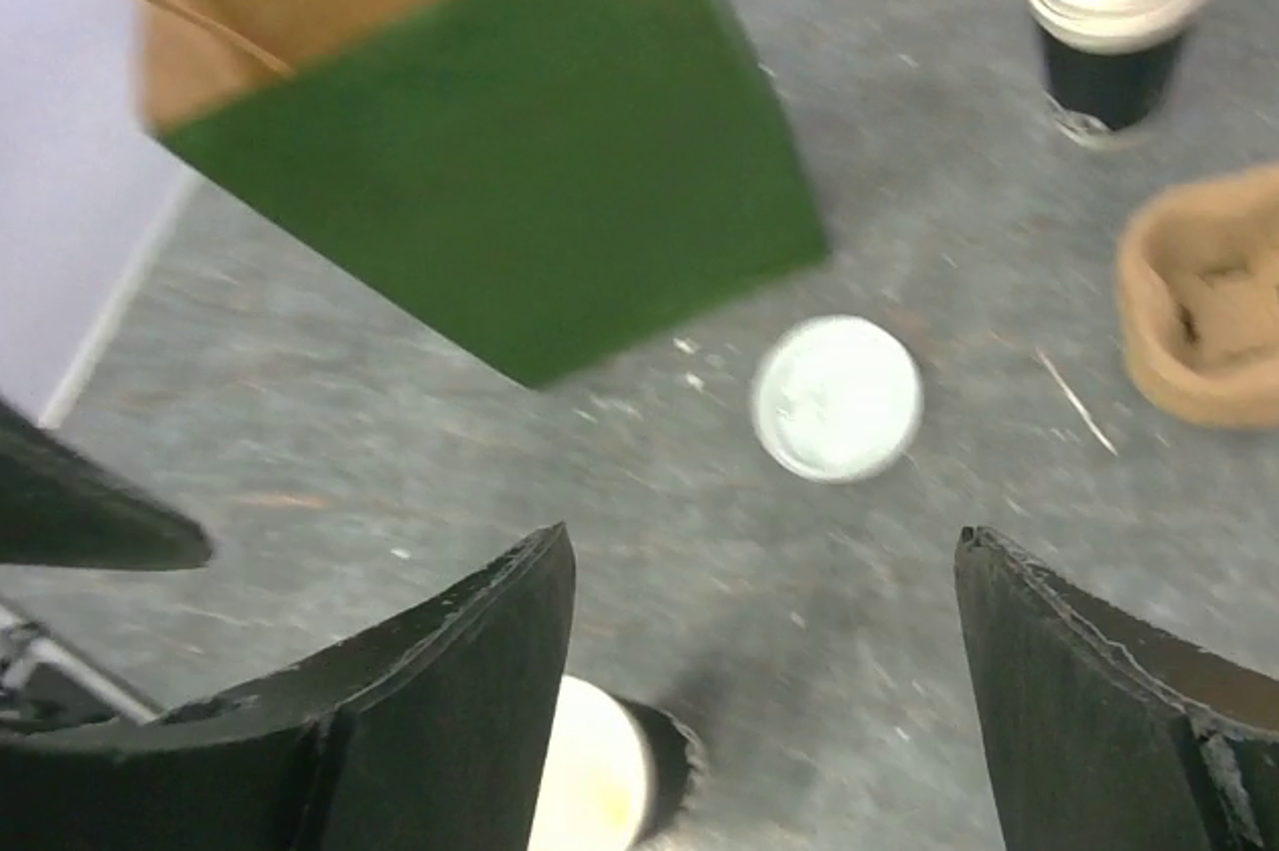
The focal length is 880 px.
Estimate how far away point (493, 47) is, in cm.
32.6
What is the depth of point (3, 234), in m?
0.696
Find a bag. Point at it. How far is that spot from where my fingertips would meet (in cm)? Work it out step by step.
Where the fingertips would meet: at (762, 545), depth ≈ 15.0 cm
Bag: at (499, 124), depth ≈ 36.0 cm
Forward = object depth − fingertip depth = 36.0 − 15.0 = 21.0 cm
Right of the fingertips ≈ -11.1 cm
Down from the fingertips ≈ -15.0 cm
Straight-line distance = √(forward² + right² + down²) = √(21.0² + (-11.1)² + (-15.0)²) = 28.1 cm
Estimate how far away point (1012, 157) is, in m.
0.520
